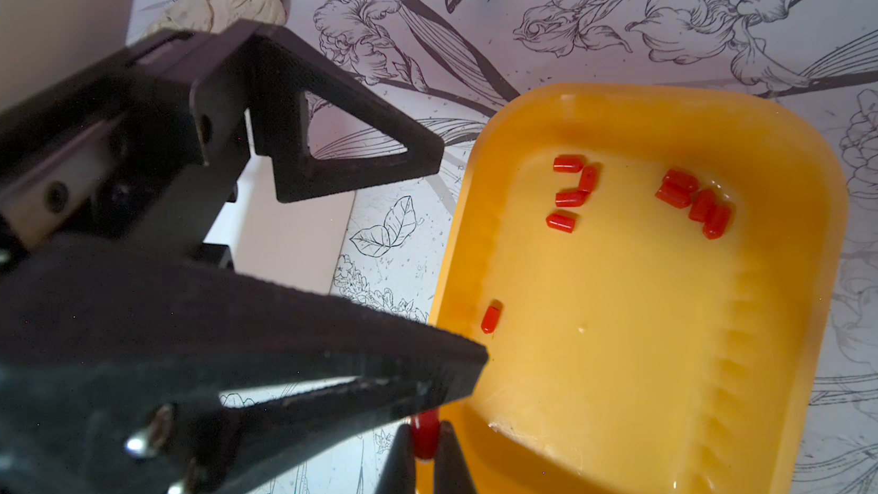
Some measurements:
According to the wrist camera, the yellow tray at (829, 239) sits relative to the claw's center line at 2.3cm up.
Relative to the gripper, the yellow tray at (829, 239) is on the right.
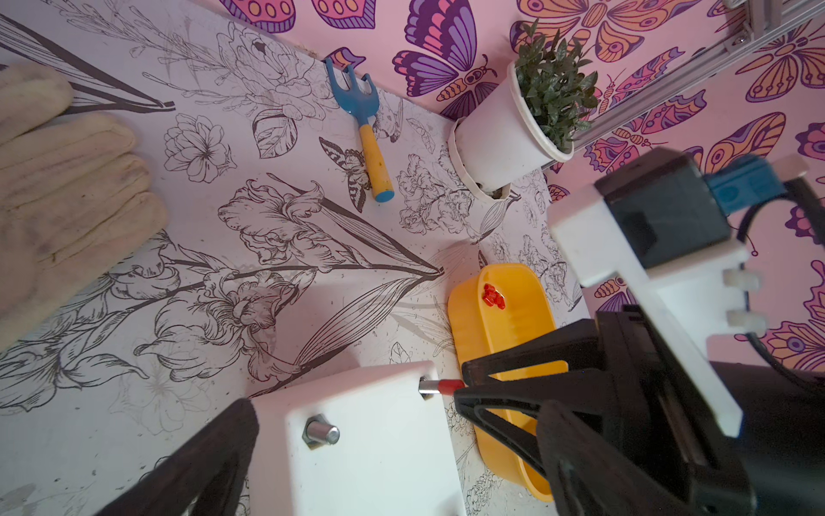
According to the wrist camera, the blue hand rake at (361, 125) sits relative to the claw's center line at 5.6cm up.
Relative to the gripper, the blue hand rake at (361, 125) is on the left.
